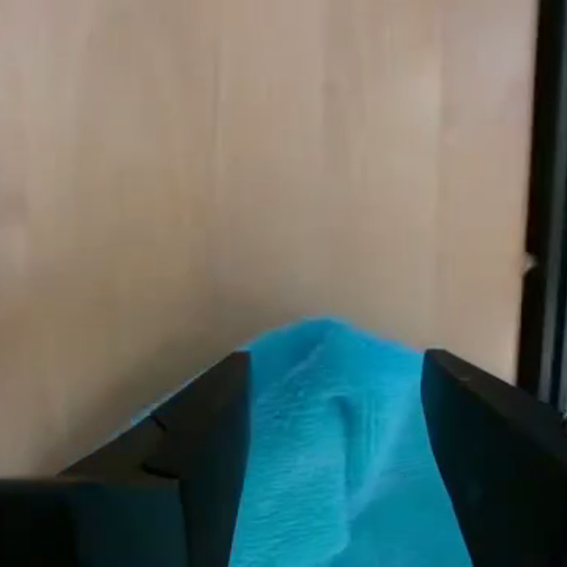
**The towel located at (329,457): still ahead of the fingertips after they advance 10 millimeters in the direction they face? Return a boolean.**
True

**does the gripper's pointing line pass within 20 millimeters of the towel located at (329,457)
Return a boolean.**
False

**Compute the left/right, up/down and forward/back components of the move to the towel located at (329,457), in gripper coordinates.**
3 millimeters right, then 45 millimeters down, then 31 millimeters forward

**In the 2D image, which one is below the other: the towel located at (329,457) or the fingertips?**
The towel located at (329,457)

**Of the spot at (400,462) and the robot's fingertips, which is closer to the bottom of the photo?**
The spot at (400,462)

